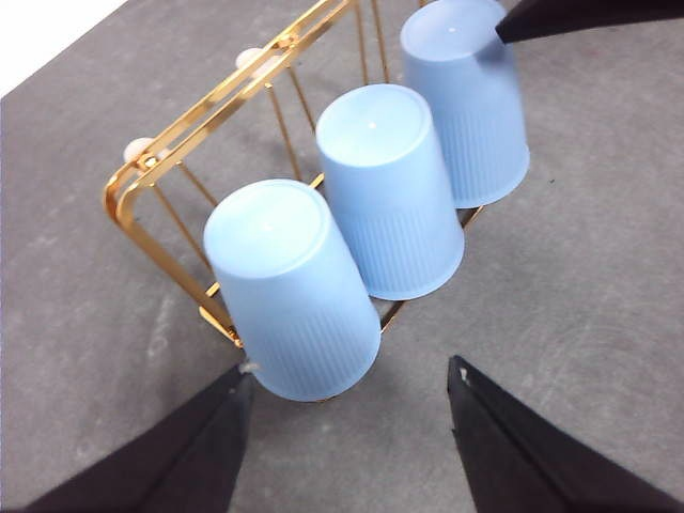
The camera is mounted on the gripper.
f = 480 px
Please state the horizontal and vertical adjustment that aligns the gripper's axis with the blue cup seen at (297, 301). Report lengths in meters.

0.024 meters to the left / 0.021 meters down.

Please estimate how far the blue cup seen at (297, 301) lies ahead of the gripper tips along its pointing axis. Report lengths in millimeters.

About 86 millimeters.

